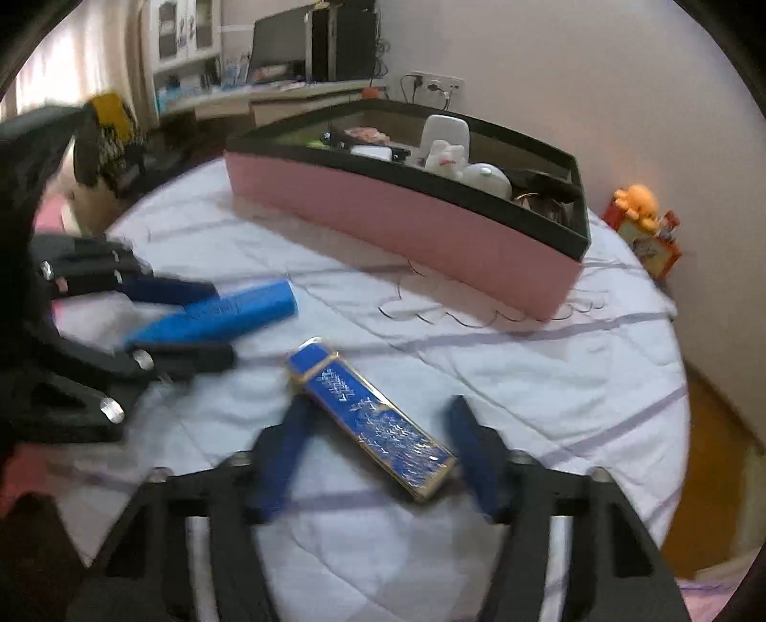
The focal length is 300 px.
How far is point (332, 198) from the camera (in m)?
0.181
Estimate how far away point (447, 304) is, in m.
0.159
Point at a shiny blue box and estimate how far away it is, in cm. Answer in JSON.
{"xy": [419, 463], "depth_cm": 9.7}
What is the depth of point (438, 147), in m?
0.189
